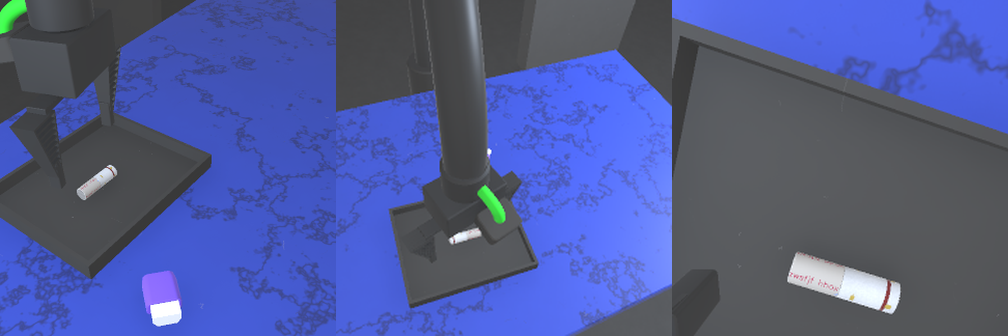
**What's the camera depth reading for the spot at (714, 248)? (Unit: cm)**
15.3 centimeters

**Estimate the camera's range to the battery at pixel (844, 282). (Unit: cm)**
13.8 centimeters

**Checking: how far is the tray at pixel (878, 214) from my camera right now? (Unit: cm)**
14.9 centimeters

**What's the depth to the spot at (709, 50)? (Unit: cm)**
14.3 centimeters

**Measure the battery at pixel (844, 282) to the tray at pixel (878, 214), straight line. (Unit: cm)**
3.4 centimeters

